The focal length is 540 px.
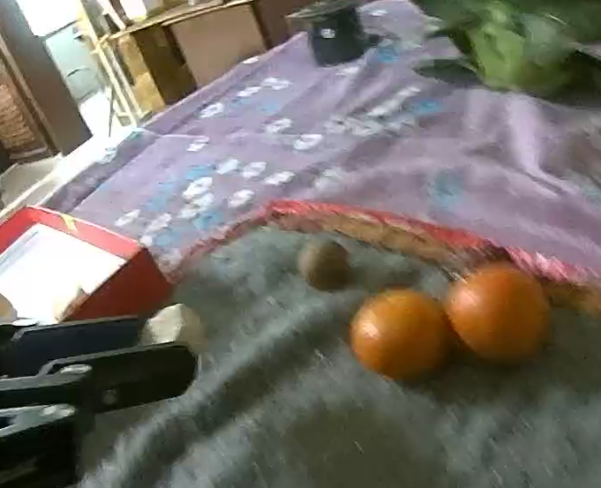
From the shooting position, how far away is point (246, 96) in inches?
21.21

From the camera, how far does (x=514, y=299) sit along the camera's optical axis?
0.163 metres

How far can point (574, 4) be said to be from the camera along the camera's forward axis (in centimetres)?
29.6

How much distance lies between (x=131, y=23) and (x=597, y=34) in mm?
2000

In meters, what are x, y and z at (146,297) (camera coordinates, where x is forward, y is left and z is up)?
(0.273, 0.079, -0.025)

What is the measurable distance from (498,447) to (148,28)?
7.485ft

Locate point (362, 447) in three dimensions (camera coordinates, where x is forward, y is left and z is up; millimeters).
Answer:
(170, -20, -67)

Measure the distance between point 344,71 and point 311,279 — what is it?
0.332 m

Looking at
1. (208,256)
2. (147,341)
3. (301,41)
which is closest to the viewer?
(147,341)

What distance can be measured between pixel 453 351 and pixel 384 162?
0.164 m

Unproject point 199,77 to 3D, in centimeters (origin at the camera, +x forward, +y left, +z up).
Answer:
(183.3, 35.6, 59.7)

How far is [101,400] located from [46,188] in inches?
135.35

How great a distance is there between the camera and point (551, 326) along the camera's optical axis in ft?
0.597

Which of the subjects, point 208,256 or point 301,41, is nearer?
point 208,256

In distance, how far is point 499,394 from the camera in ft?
0.552

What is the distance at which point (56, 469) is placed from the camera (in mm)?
101

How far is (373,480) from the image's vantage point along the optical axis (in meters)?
0.159

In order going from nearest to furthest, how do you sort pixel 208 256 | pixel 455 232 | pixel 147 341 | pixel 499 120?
pixel 147 341, pixel 455 232, pixel 208 256, pixel 499 120

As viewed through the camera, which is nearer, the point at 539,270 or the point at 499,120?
the point at 539,270

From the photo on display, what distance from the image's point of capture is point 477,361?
0.598 ft

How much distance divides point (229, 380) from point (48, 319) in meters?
0.157

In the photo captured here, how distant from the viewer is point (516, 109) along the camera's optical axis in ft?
1.038
